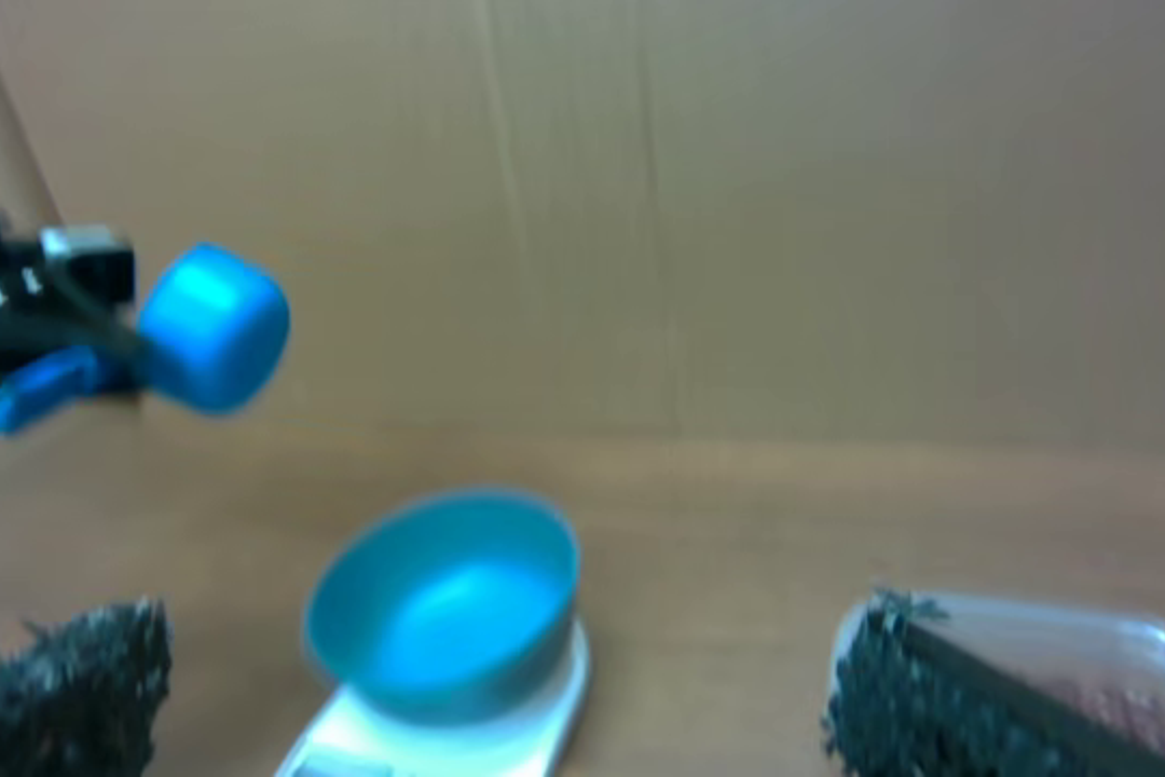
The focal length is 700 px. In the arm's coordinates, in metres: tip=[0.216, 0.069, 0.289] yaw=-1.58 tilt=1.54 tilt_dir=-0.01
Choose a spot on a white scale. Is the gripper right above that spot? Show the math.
White scale: at (359, 743)
Spot straight below the gripper: below the image
Error right in the image ~ -0.152 m
Error up in the image ~ 0.214 m
Image right, in the arm's axes = (cos(yaw), sin(yaw)) = (cos(-1.58), sin(-1.58)) = (-0.009, -1.000)
Image up, in the arm's axes = (-sin(yaw), cos(yaw)) = (1.000, -0.009)
Move = error right * image right + error up * image up = -0.152 * (-0.009, -1.000) + 0.214 * (1.000, -0.009) = (0.215, 0.150) m
New position = tip + move = (0.216, 0.069) + (0.215, 0.150) = (0.431, 0.219) m
Length of the move = sqrt(0.215**2 + 0.150**2) = 0.262 m
Lined up (within 0.02 m)? 0.262 >= 0.02, so no
